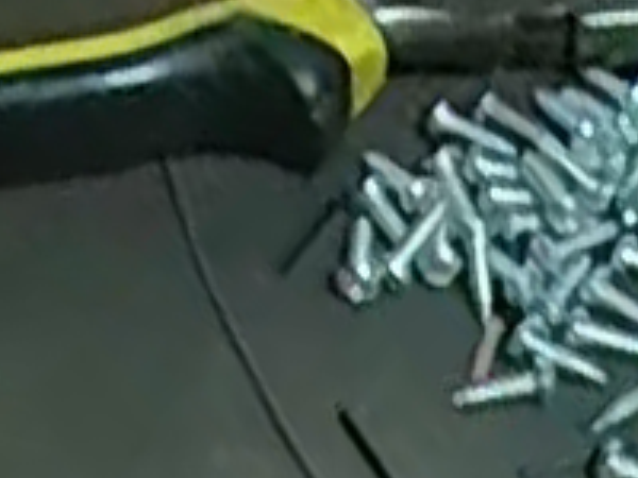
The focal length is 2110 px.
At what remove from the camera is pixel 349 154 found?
298 millimetres

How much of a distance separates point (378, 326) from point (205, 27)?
0.047 m

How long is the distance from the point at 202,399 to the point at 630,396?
0.178 feet

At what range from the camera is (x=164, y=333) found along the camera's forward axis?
10.58 inches

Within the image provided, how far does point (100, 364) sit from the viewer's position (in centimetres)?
26.3

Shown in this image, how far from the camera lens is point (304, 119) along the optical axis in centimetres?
28.7

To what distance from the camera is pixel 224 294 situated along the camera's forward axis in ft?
0.908

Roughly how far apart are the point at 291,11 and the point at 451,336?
0.050 metres

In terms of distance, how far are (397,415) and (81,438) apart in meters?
0.041

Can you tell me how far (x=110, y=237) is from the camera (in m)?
0.283

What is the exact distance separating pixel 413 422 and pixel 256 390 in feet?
0.066

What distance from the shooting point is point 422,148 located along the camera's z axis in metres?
0.293

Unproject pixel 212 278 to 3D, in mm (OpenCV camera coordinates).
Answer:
(-14, 5, 279)

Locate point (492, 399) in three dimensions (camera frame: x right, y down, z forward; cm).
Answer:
(2.2, 2.0, 26.7)

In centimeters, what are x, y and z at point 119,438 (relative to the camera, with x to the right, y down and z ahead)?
(-2.4, 2.4, 25.6)

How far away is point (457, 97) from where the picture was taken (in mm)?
298

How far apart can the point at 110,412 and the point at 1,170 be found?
0.051 meters

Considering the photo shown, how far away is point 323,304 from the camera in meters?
0.281
